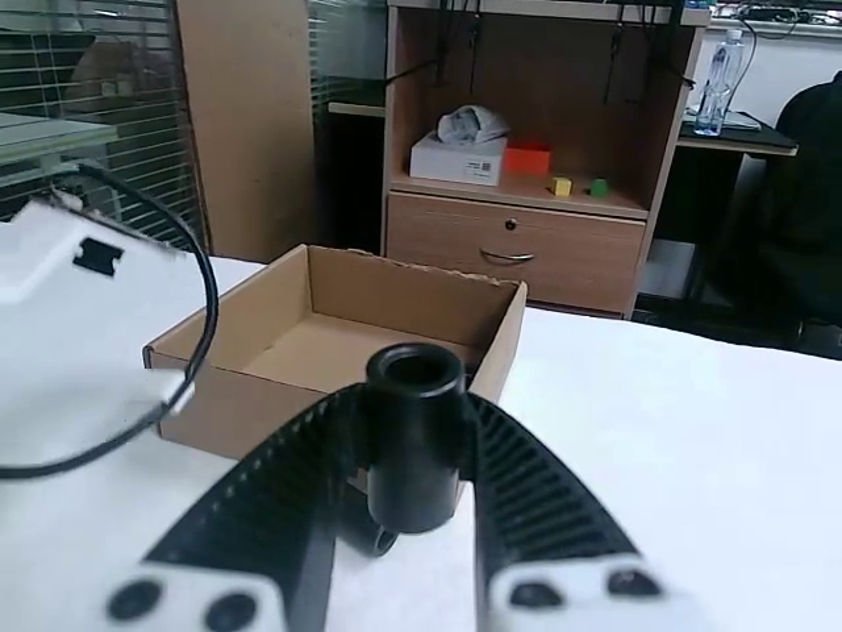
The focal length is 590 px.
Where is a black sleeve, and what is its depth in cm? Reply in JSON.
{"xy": [417, 449], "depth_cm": 13.0}
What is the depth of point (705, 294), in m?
2.156
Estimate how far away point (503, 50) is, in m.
1.686
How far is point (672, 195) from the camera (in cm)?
204.5
